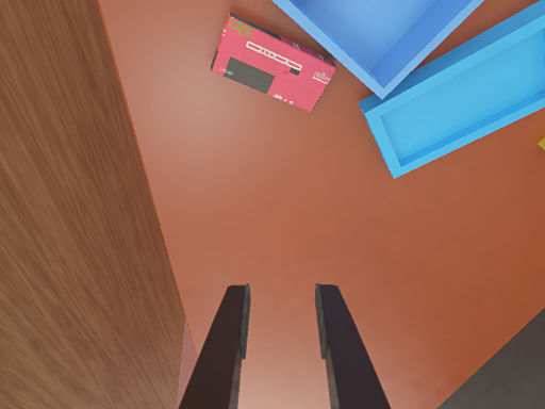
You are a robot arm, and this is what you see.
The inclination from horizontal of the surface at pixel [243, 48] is 0 degrees.
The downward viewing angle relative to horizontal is 47 degrees.
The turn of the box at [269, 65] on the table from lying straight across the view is 25 degrees.
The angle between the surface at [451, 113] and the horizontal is 0 degrees.
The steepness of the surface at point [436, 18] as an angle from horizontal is 90 degrees.
